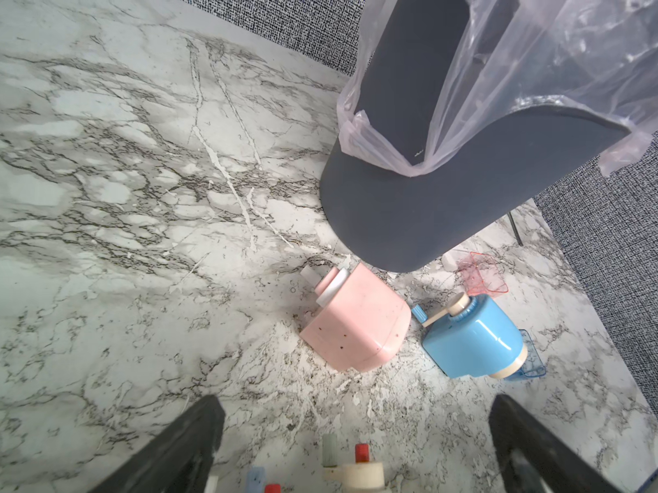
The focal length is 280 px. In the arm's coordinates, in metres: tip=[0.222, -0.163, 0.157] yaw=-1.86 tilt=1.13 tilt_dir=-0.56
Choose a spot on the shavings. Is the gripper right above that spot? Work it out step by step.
Shavings: at (343, 384)
Spot straight below the gripper: (254, 429)
Offset right in the image ≈ 0.073 m
Offset up in the image ≈ 0.033 m
Image right, in the arm's axes = (cos(yaw), sin(yaw)) = (cos(-1.86), sin(-1.86)) = (-0.285, -0.958)
Image up, in the arm's axes = (-sin(yaw), cos(yaw)) = (0.958, -0.285)
Move = offset right * image right + offset up * image up = 0.073 * (-0.285, -0.958) + 0.033 * (0.958, -0.285) = (0.011, -0.079) m
Goal = tip + move = (0.222, -0.163) + (0.011, -0.079) = (0.233, -0.242) m
Length of the move = sqrt(0.011^2 + (-0.079)^2) = 0.080 m
Lined up (within 0.02 m)? 0.080 >= 0.02, so no
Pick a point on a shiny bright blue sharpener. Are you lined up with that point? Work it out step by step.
Shiny bright blue sharpener: at (473, 338)
Spot straight below the gripper: (254, 429)
Offset right in the image ≈ 0.177 m
Offset up in the image ≈ 0.070 m
Image right, in the arm's axes = (cos(yaw), sin(yaw)) = (cos(-1.86), sin(-1.86)) = (-0.285, -0.958)
Image up, in the arm's axes = (-sin(yaw), cos(yaw)) = (0.958, -0.285)
Move = offset right * image right + offset up * image up = 0.177 * (-0.285, -0.958) + 0.070 * (0.958, -0.285) = (0.017, -0.190) m
Goal = tip + move = (0.222, -0.163) + (0.017, -0.190) = (0.239, -0.353) m
Length of the move = sqrt(0.017^2 + (-0.190)^2) = 0.191 m
Lined up (within 0.02 m)? 0.191 >= 0.02, so no
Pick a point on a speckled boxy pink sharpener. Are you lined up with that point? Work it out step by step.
Speckled boxy pink sharpener: at (356, 319)
Spot straight below the gripper: (254, 429)
Offset right in the image ≈ 0.044 m
Offset up in the image ≈ 0.060 m
Image right, in the arm's axes = (cos(yaw), sin(yaw)) = (cos(-1.86), sin(-1.86)) = (-0.285, -0.958)
Image up, in the arm's axes = (-sin(yaw), cos(yaw)) = (0.958, -0.285)
Move = offset right * image right + offset up * image up = 0.044 * (-0.285, -0.958) + 0.060 * (0.958, -0.285) = (0.045, -0.059) m
Goal = tip + move = (0.222, -0.163) + (0.045, -0.059) = (0.267, -0.222) m
Length of the move = sqrt(0.045^2 + (-0.059)^2) = 0.074 m
Lined up (within 0.02 m)? 0.074 >= 0.02, so no
